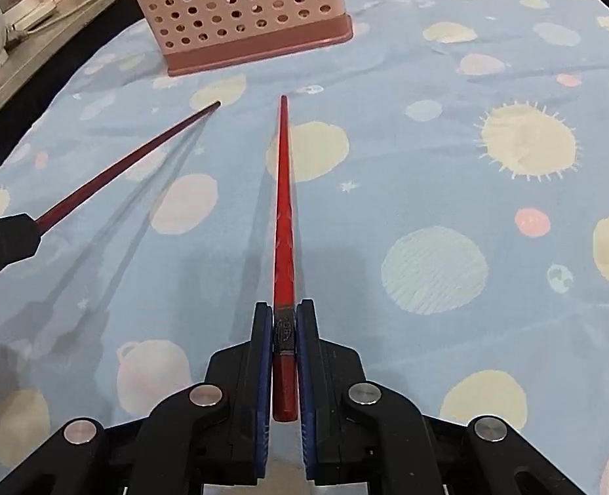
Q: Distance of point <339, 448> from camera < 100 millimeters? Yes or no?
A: yes
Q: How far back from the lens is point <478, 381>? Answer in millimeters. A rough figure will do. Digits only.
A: 146
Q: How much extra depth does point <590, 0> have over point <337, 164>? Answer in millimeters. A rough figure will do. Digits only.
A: 74
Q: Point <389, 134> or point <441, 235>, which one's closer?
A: point <441, 235>
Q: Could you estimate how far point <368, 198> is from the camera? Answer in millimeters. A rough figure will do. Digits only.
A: 214
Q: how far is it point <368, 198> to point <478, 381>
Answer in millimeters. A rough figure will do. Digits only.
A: 110
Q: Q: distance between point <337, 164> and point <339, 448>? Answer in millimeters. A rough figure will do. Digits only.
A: 184
